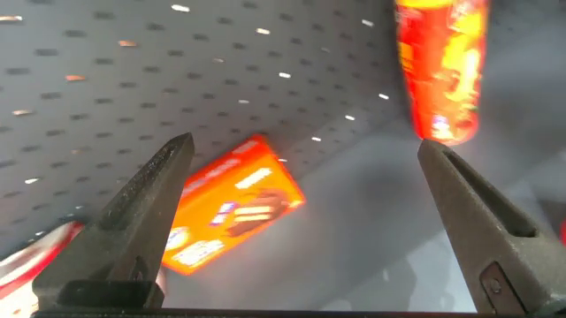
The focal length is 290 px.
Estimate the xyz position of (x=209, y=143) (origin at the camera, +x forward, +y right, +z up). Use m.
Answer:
(0.307, -0.077, 0.021)

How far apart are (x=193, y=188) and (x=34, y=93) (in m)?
0.149

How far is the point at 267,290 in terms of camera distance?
306mm

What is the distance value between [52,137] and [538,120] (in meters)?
0.474

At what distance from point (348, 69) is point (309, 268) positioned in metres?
0.218

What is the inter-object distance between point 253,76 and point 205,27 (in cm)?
6.2

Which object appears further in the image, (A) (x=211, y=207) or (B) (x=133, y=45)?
(A) (x=211, y=207)

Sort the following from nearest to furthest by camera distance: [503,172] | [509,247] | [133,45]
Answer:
[509,247]
[133,45]
[503,172]

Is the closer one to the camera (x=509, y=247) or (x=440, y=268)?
(x=509, y=247)

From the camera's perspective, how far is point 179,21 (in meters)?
0.229

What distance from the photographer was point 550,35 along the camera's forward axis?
1.277 feet

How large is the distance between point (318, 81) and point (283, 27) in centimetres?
7.1

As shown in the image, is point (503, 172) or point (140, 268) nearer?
point (140, 268)

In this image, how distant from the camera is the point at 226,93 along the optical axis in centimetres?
28.1

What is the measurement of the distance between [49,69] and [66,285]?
0.713 ft

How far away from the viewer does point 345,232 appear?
314 millimetres

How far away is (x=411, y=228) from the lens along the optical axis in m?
0.290

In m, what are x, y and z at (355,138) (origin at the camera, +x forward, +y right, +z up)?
(0.386, 0.095, 0.033)

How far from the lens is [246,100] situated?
0.965 ft

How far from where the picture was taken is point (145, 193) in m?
0.089

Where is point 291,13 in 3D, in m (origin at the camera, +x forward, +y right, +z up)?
(0.260, 0.008, 0.134)

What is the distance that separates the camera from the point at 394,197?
0.319 metres

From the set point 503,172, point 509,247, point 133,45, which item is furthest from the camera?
point 503,172
